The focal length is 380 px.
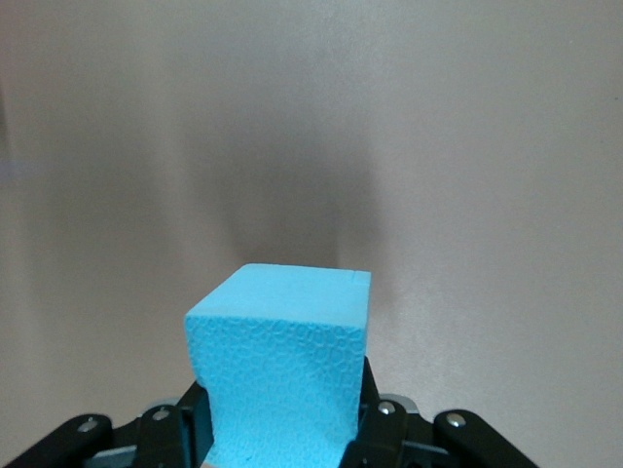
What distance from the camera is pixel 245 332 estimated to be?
4.76 inches

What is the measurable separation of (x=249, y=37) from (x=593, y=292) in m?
0.295

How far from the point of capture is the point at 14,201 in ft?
0.947

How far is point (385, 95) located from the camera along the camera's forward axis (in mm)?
262

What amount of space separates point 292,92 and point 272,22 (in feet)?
0.179

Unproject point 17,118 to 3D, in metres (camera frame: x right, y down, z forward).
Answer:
(-0.231, -0.091, 0.290)

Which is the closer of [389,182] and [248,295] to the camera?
[248,295]

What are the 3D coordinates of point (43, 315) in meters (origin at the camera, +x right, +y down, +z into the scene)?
(-0.205, 0.061, 0.283)

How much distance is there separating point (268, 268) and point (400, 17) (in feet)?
0.682

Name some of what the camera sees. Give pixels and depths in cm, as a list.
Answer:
- block (282, 362): 12.1 cm

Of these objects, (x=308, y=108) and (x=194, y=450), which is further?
(x=308, y=108)

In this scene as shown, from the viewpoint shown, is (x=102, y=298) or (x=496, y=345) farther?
(x=102, y=298)

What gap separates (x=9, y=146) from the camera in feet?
0.952

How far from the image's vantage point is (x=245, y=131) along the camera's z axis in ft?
0.891

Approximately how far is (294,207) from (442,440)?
187 mm

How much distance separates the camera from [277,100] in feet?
0.885

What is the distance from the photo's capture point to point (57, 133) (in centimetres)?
28.6

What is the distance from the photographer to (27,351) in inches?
11.15
